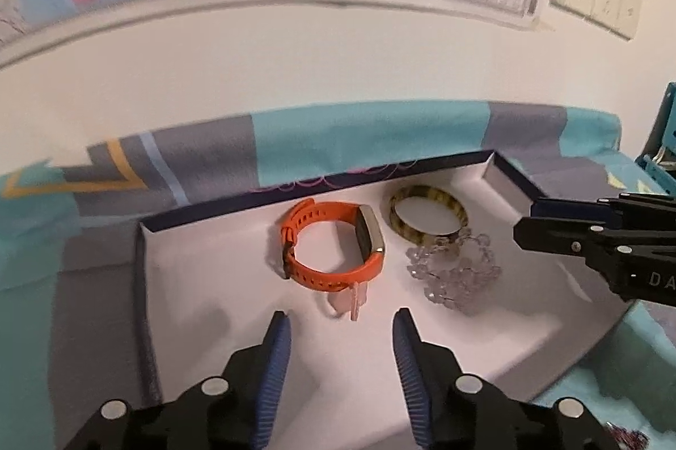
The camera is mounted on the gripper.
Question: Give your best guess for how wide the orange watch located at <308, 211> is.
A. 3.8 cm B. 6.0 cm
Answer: B

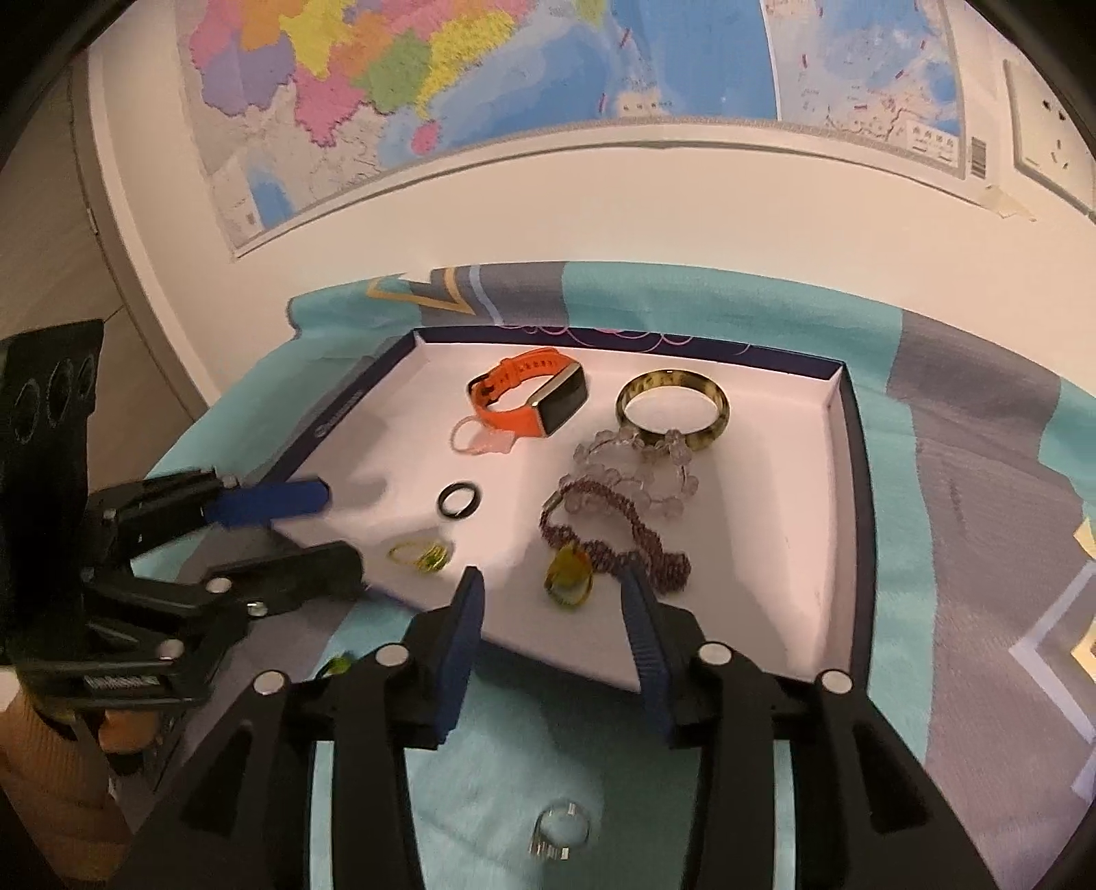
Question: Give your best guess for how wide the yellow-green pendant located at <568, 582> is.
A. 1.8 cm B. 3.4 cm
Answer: A

